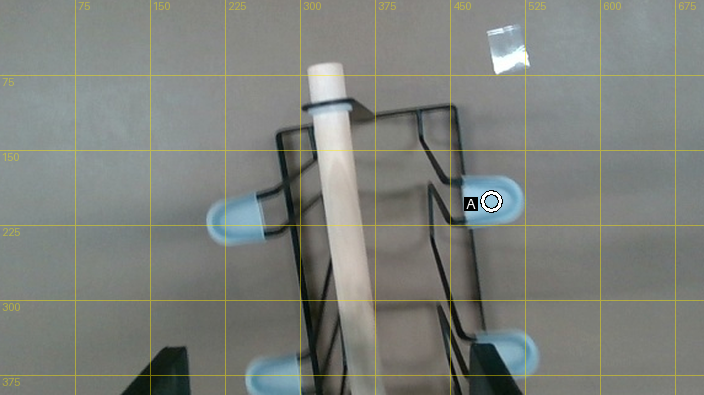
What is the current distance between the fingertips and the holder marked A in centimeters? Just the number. 8.8
